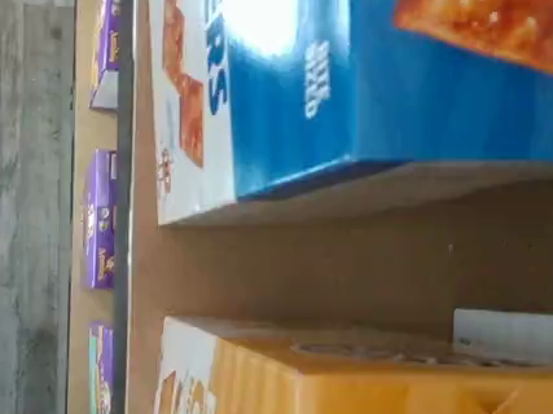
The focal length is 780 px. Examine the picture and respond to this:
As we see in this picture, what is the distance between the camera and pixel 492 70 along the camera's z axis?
0.408 feet

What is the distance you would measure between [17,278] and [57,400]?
0.164 metres

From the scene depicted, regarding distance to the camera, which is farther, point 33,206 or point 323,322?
point 33,206

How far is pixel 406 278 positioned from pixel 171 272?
10.6 centimetres

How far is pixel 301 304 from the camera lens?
1.108ft

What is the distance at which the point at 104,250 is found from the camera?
75.5 centimetres

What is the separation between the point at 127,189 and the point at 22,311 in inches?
27.24

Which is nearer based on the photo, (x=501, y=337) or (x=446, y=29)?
(x=446, y=29)

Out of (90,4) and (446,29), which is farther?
(90,4)

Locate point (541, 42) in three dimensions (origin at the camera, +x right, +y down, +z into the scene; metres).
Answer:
(0.042, -0.026, 0.126)

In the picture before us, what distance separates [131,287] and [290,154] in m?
0.183

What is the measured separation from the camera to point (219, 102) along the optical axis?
0.208 meters

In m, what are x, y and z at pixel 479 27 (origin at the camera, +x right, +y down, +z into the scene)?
(0.032, -0.028, 0.124)

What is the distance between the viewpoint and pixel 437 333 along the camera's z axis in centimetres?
35.6

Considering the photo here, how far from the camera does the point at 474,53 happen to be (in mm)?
124

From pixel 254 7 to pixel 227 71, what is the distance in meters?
0.026

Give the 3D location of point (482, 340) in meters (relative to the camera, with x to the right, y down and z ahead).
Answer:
(0.087, 0.057, 0.336)

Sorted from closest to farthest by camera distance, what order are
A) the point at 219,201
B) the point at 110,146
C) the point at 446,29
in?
the point at 446,29
the point at 219,201
the point at 110,146

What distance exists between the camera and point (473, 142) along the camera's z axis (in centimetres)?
12.3

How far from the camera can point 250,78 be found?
0.594 ft

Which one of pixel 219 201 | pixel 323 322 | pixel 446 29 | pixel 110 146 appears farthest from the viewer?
pixel 110 146

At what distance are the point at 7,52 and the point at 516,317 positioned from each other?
0.862m

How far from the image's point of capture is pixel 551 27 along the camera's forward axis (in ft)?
0.417
